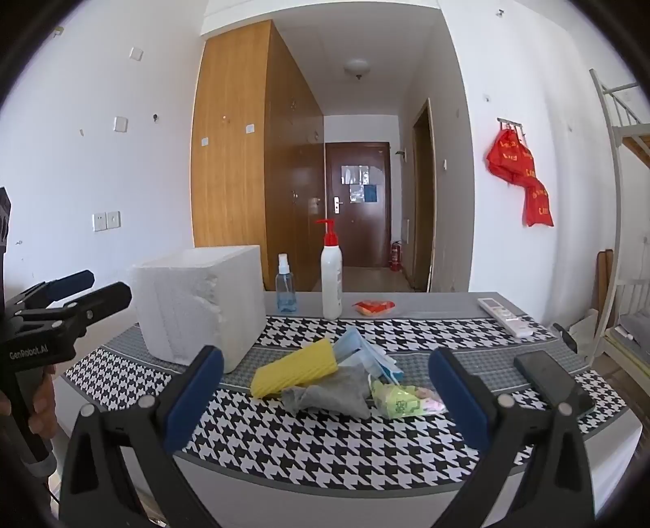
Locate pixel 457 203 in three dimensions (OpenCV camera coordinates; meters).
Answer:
(0.896, -0.497, 1.468)

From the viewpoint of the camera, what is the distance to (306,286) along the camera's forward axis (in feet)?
8.902

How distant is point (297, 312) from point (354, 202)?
354.1 cm

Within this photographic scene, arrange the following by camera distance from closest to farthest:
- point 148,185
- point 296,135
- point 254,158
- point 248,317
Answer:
point 248,317 → point 148,185 → point 254,158 → point 296,135

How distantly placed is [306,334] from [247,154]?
55.05 inches

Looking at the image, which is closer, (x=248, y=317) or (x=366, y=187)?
(x=248, y=317)

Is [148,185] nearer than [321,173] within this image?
Yes

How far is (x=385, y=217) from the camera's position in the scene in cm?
380.9

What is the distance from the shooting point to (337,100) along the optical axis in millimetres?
2899

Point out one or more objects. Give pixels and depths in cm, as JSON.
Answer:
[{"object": "green packet", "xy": [400, 402], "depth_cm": 22.5}, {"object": "remote", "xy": [504, 315], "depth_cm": 41.9}, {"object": "pump bottle", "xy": [331, 280], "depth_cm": 48.3}, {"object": "white foam box", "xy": [199, 301], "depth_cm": 29.2}, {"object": "red wrapper", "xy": [374, 307], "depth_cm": 50.5}, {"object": "spray bottle", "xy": [285, 286], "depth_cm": 53.2}]

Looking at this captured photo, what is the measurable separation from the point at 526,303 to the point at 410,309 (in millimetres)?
1401

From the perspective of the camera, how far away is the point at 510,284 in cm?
127.4

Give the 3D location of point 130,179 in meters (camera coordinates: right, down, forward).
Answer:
(-1.063, -0.529, 0.972)

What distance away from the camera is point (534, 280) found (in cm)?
123.4

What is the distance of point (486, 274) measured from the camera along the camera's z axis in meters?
1.290

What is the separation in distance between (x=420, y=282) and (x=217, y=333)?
9.469ft

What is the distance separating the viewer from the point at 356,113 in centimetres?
337.5

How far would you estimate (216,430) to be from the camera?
0.220m
